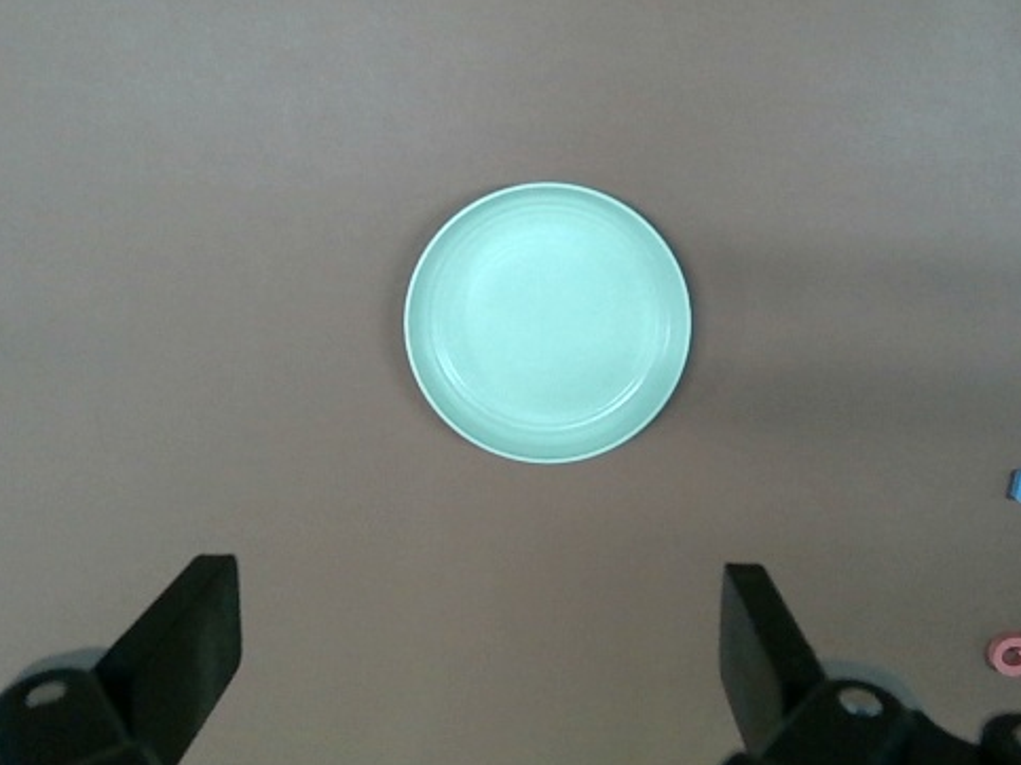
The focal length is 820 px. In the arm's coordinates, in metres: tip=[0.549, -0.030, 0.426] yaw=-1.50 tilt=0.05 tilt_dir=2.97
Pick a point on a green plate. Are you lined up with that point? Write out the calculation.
Green plate: at (550, 320)
Where the gripper would land: (527, 299)
Error right in the picture ≈ 0.016 m
Error up in the picture ≈ -0.015 m
Picture right, in the arm's axes = (cos(yaw), sin(yaw)) = (cos(-1.50), sin(-1.50)) = (0.071, -0.997)
Picture up, in the arm's axes = (-sin(yaw), cos(yaw)) = (0.997, 0.071)
Move = error right × picture right + error up × picture up = 0.016 × (0.071, -0.997) + (-0.015) × (0.997, 0.071) = (-0.014, -0.017) m
Goal = tip + move = (0.549, -0.030) + (-0.014, -0.017) = (0.535, -0.047) m
Length of the move = √((-0.014)² + (-0.017)²) = 0.022 m
Lined up (within 0.02 m)? 0.022 ≥ 0.02, so no
